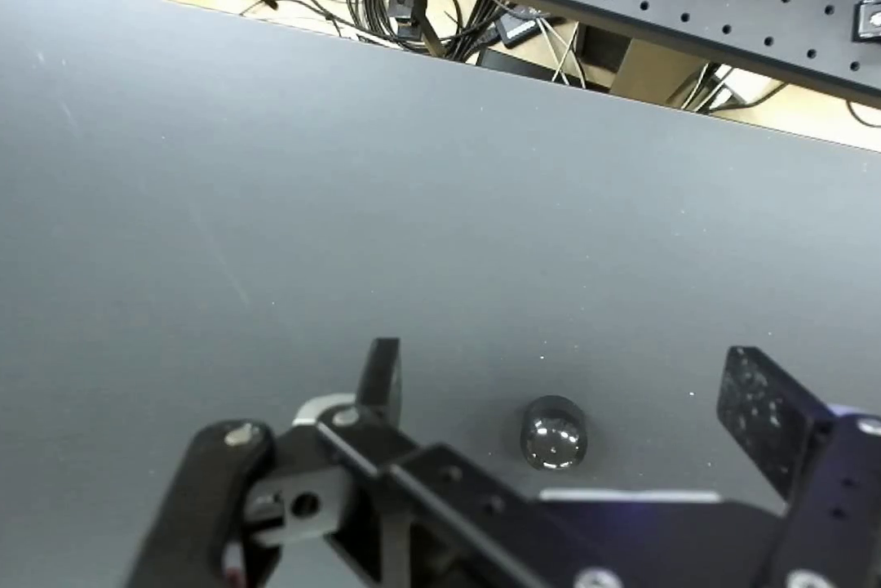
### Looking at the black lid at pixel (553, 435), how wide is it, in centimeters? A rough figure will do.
5

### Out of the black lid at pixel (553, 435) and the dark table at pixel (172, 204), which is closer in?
black lid

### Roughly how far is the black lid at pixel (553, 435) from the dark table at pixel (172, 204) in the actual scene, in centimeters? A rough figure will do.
38

